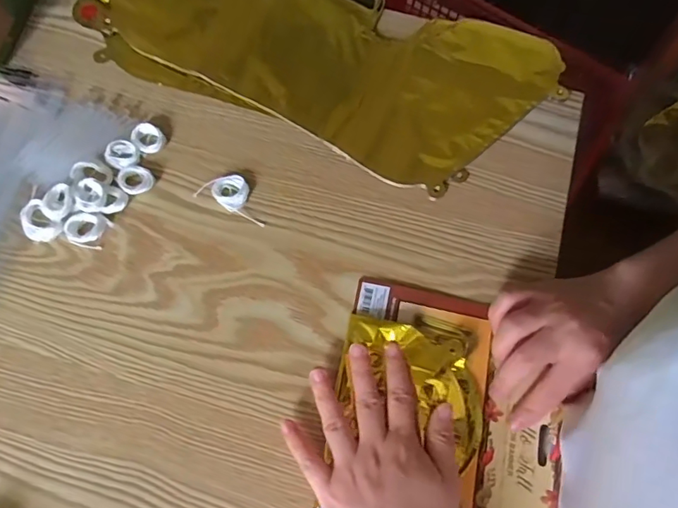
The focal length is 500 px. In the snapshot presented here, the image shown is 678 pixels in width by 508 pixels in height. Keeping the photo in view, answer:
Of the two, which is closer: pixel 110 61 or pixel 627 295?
pixel 627 295

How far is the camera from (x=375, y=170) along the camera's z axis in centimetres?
43.6

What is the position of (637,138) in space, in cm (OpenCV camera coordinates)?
(45.8, -17.7, 77.6)

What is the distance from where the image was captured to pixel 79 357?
1.220 ft

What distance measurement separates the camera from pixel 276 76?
18.23 inches

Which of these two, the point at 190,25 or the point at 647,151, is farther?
the point at 647,151

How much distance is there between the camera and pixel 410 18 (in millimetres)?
498

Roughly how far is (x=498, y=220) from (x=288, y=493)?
27.4 cm

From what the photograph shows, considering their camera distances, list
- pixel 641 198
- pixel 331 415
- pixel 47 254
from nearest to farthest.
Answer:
pixel 331 415 → pixel 47 254 → pixel 641 198

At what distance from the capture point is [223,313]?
15.27 inches

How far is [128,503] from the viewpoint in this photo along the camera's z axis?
0.340 m

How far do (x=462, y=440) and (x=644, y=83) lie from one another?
71.3 cm

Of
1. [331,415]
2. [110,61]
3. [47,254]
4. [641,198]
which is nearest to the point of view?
[331,415]

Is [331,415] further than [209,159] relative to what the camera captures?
No

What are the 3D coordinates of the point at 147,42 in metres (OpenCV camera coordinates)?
(-0.180, -0.199, 0.469)

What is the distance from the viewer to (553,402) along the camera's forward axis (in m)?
0.347

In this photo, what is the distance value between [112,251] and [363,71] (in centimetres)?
27.9

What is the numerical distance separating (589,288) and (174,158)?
14.01 inches

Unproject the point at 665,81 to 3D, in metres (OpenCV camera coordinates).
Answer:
(0.516, -0.272, 0.804)

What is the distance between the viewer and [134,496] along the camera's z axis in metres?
0.342

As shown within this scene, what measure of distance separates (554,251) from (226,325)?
10.81 inches

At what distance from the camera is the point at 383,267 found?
0.407 metres

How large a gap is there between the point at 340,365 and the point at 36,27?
16.89 inches
